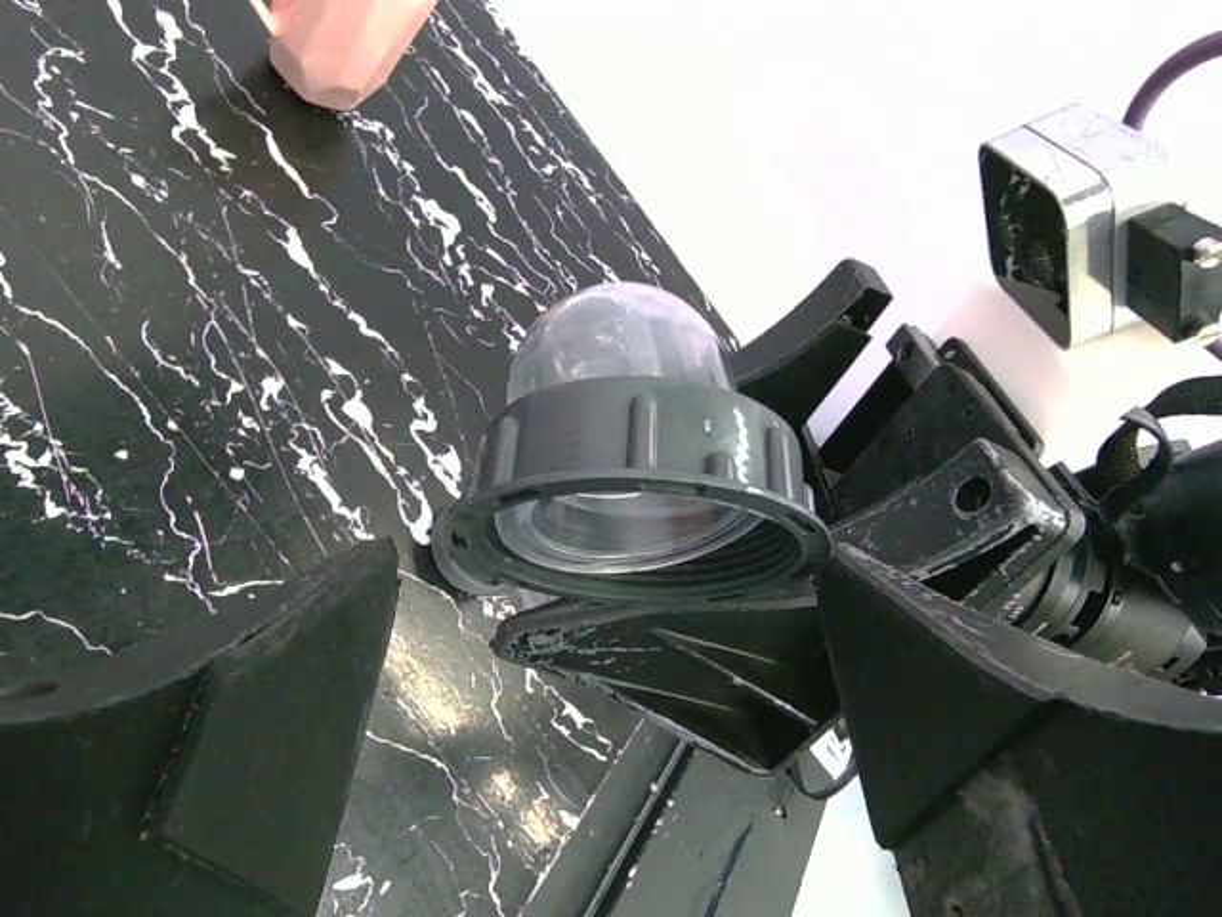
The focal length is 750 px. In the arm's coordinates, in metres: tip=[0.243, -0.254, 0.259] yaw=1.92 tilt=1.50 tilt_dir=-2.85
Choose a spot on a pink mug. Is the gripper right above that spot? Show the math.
Pink mug: at (337, 48)
Going straight down, the gripper lands at: (604, 562)
Gap right in the picture ≈ -0.074 m
Gap up in the picture ≈ 0.402 m
Picture right, in the arm's axes = (cos(yaw), sin(yaw)) = (cos(1.92), sin(1.92)) = (-0.342, 0.940)
Picture up, in the arm's axes = (-sin(yaw), cos(yaw)) = (-0.940, -0.342)
Move = gap right × picture right + gap up × picture up = -0.074 × (-0.342, 0.940) + 0.402 × (-0.940, -0.342) = (-0.353, -0.207) m
Target = tip + move = (0.243, -0.254) + (-0.353, -0.207) = (-0.110, -0.461) m
Distance to move = √((-0.353)² + (-0.207)²) = 0.409 m
Lined up (within 0.02 m)? 0.409 ≥ 0.02, so no
